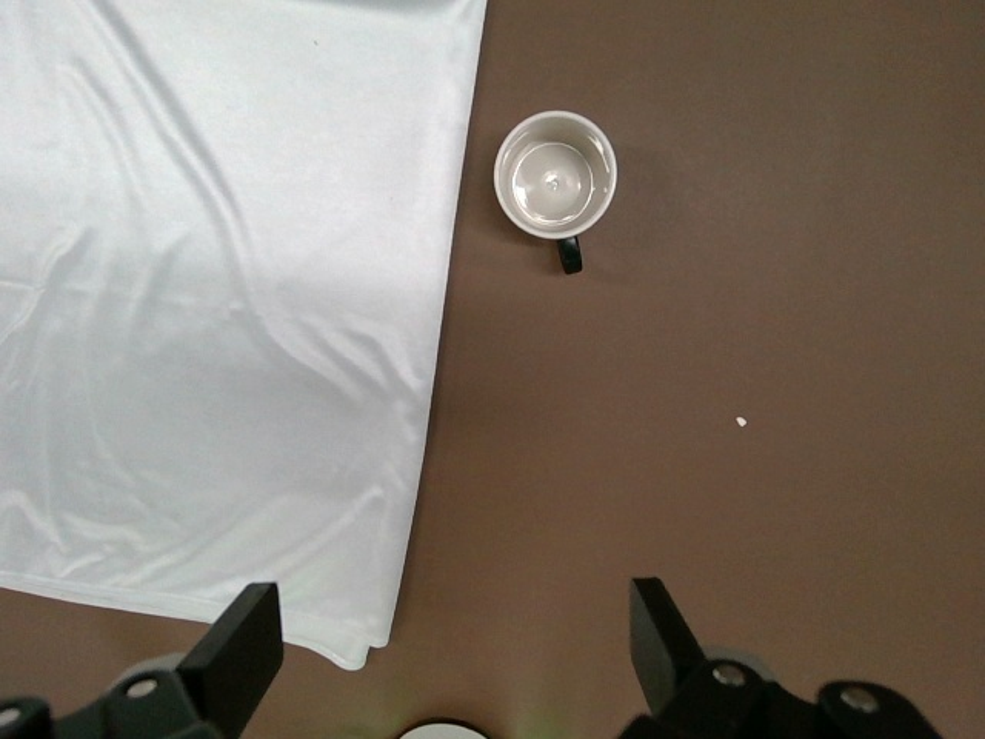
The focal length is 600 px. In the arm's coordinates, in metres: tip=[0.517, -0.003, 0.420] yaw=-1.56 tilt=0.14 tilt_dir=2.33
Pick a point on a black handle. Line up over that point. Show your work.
Black handle: pixel (570, 250)
Going straight down, the gripper lands at: (525, 341)
Offset right in the image ≈ 0.040 m
Offset up in the image ≈ 0.086 m
Image right, in the arm's axes = (cos(yaw), sin(yaw)) = (cos(-1.56), sin(-1.56)) = (0.011, -1.000)
Image up, in the arm's axes = (-sin(yaw), cos(yaw)) = (1.000, 0.011)
Move = offset right · image right + offset up · image up = 0.040 · (0.011, -1.000) + 0.086 · (1.000, 0.011) = (0.086, -0.039) m
Goal = tip + move = (0.517, -0.003) + (0.086, -0.039) = (0.603, -0.042) m
Length of the move = √(0.086² + (-0.039)²) = 0.094 m
Lined up to begin with (within 0.02 m)? 0.094 ≥ 0.02, so no
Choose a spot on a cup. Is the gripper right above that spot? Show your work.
Cup: pixel (556, 160)
Going straight down, the gripper lands at: (525, 341)
Offset right in the image ≈ 0.028 m
Offset up in the image ≈ 0.165 m
Image right, in the arm's axes = (cos(yaw), sin(yaw)) = (cos(-1.56), sin(-1.56)) = (0.011, -1.000)
Image up, in the arm's axes = (-sin(yaw), cos(yaw)) = (1.000, 0.011)
Move = offset right · image right + offset up · image up = 0.028 · (0.011, -1.000) + 0.165 · (1.000, 0.011) = (0.165, -0.026) m
Goal = tip + move = (0.517, -0.003) + (0.165, -0.026) = (0.682, -0.029) m
Length of the move = √(0.165² + (-0.026)²) = 0.167 m
Lined up (within 0.02 m)? 0.167 ≥ 0.02, so no
